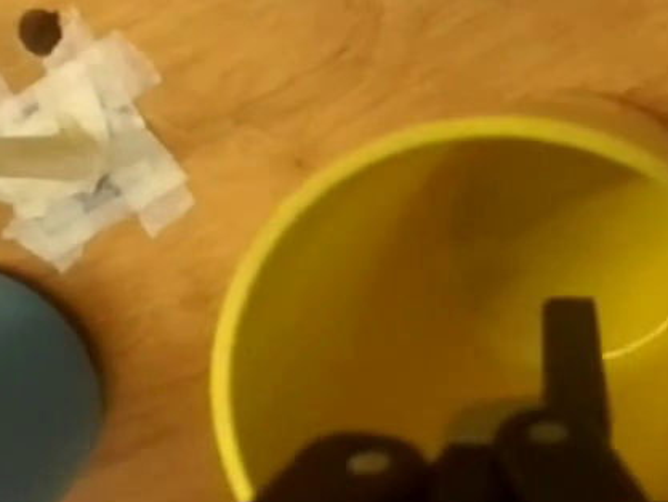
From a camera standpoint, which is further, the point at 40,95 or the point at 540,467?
the point at 40,95

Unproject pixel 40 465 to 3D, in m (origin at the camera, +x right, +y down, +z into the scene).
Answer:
(-0.054, 0.040, 0.235)

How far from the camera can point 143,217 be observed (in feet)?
0.818

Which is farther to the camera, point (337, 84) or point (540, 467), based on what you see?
point (337, 84)

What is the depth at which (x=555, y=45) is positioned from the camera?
214 millimetres

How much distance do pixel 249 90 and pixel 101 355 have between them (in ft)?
0.224

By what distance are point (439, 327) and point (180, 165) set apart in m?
0.063

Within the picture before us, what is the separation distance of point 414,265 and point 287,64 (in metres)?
0.047

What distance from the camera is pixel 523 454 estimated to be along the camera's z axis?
0.121 m

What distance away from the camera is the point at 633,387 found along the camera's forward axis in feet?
0.705

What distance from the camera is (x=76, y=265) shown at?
25.7 cm

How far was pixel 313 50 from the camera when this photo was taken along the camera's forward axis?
0.749ft

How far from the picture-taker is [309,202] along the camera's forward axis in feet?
0.484

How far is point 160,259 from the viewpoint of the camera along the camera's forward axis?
0.824ft

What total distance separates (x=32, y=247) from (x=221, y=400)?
0.377ft

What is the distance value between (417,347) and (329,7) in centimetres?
6.6

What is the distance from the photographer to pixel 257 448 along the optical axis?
6.31 inches

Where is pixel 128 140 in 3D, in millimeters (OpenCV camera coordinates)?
(-40, -22, 245)

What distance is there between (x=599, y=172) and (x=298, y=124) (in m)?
0.060

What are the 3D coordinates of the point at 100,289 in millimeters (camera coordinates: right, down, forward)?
(-48, 8, 258)
